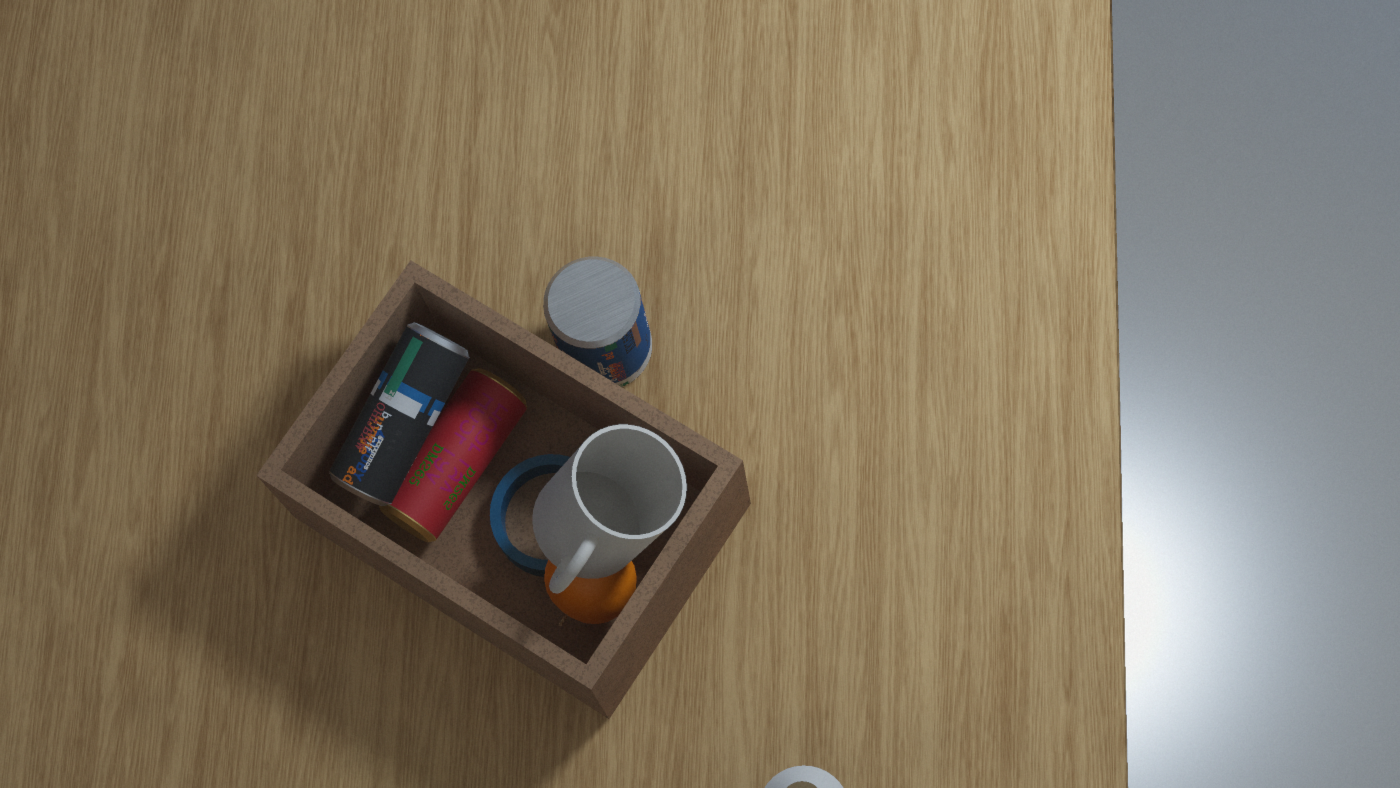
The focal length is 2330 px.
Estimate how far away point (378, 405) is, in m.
1.749
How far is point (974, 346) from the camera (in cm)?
184.6
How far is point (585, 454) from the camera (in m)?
1.691
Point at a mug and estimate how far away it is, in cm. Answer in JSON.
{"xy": [616, 494], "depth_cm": 174.2}
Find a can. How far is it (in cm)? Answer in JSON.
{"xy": [599, 318], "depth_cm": 175.7}
